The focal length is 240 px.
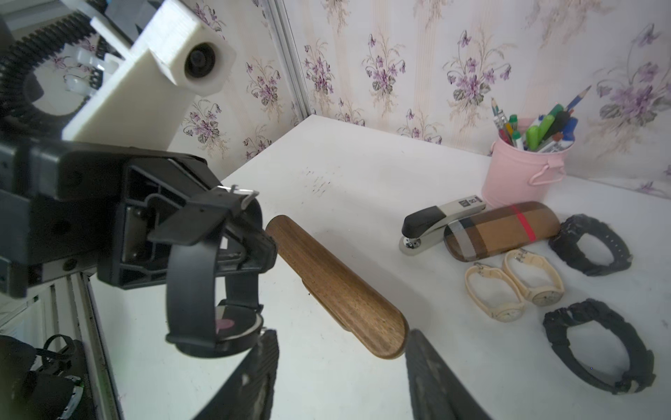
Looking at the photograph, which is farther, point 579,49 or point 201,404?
point 579,49

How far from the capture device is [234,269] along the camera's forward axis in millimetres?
128

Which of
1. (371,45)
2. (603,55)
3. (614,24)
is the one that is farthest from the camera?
(371,45)

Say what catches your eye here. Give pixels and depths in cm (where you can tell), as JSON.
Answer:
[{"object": "stand", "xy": [337, 287], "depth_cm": 28.2}, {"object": "watch", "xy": [192, 284]}]

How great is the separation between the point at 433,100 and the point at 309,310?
19.64 inches

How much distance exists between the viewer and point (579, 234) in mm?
306

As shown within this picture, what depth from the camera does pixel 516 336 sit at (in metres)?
0.285

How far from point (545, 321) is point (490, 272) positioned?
74mm

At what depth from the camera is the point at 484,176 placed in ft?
1.534

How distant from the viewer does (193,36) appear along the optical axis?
10.9 cm

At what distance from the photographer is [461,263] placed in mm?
359

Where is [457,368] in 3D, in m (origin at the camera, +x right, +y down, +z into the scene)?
(0.141, 0.175, 0.277)

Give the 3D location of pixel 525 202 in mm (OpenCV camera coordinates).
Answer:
(289, -9, 362)

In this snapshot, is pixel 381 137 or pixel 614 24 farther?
pixel 381 137

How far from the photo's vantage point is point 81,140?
114mm

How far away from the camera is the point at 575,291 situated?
0.999 ft

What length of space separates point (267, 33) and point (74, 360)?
30.99 inches

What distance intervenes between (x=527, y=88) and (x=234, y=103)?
69.2 cm
